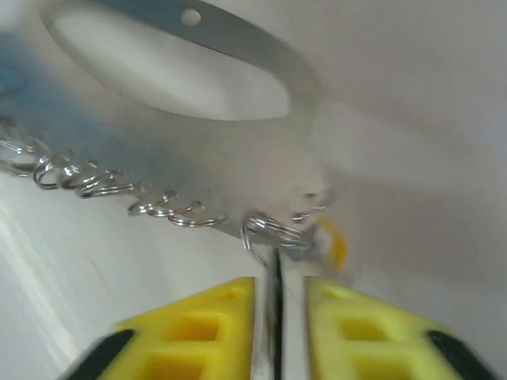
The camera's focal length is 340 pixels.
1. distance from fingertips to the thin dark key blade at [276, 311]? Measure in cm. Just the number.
7.5
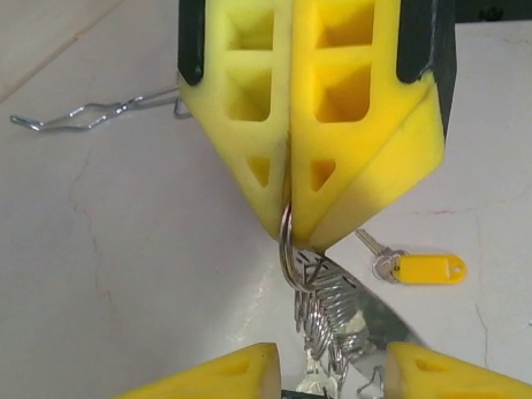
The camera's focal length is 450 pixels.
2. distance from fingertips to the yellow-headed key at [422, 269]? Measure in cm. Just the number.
21.6
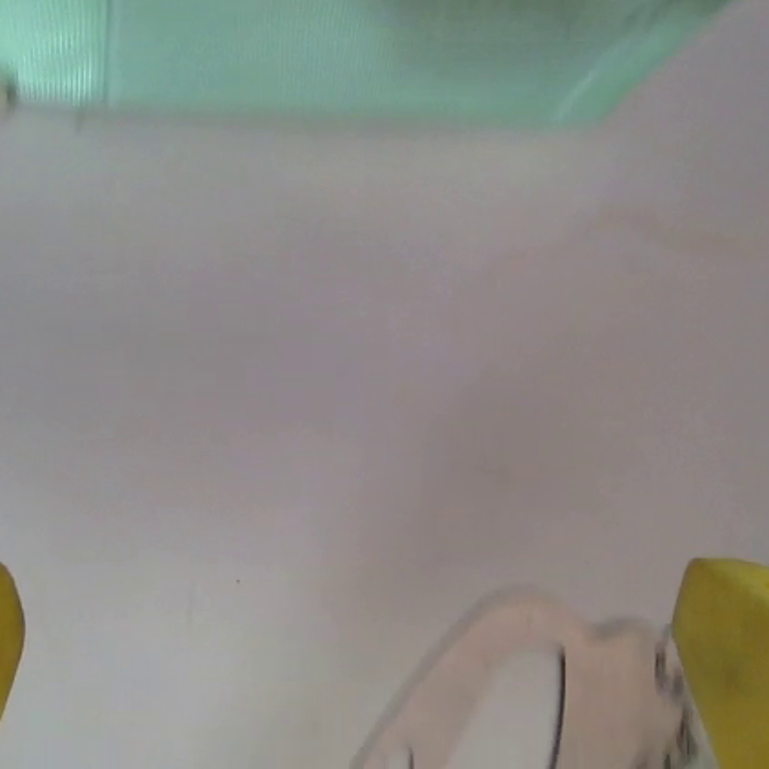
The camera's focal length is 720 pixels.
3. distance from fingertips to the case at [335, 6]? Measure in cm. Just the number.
15.0
